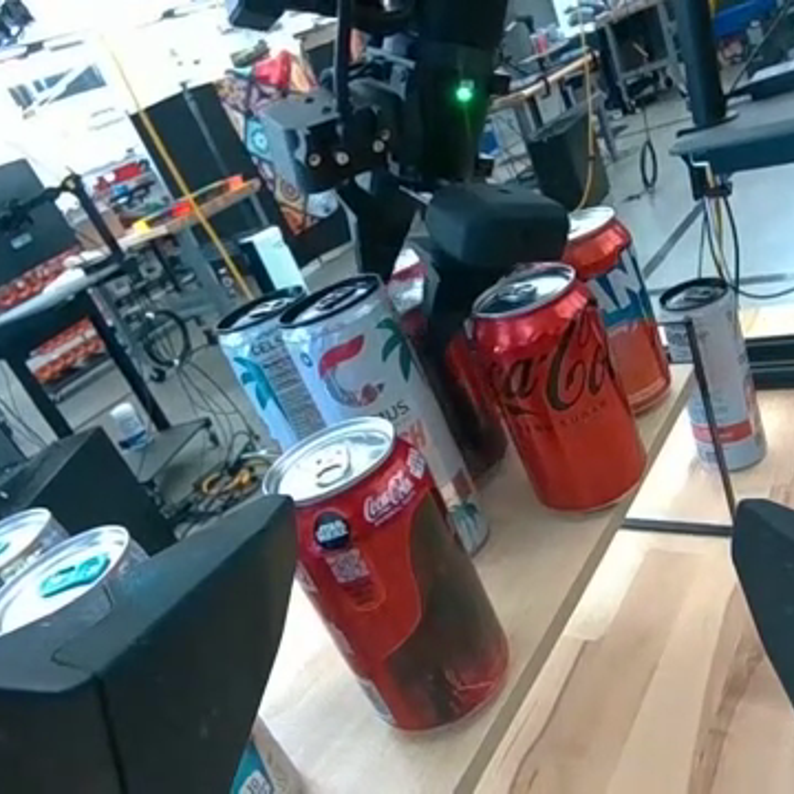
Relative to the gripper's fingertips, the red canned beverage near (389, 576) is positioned 3.3 centimeters left, 9.1 centimeters down and 12.4 centimeters forward.
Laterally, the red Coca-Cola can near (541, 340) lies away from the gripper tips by 3.2 centimeters right.
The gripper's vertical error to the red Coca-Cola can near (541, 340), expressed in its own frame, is 3.5 centimeters down.
